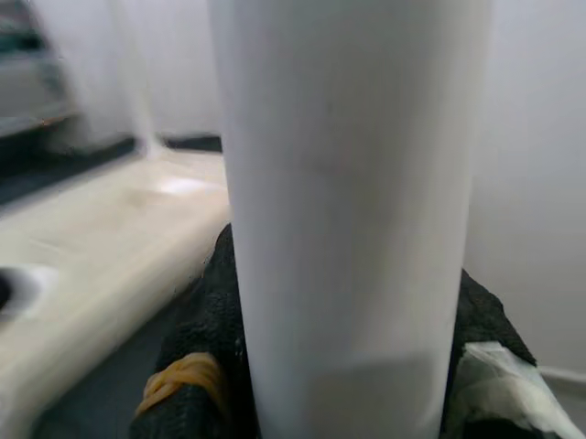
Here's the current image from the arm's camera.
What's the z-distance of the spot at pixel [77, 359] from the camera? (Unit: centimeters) 27.3 centimeters
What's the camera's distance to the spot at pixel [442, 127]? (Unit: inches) 2.1 inches
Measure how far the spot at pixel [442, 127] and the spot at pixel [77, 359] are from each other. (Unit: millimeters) 308 millimeters
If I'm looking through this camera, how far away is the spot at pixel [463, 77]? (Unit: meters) 0.052 meters
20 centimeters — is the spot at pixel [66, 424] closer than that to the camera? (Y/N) N
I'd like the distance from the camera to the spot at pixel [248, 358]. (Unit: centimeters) 6.0 centimeters
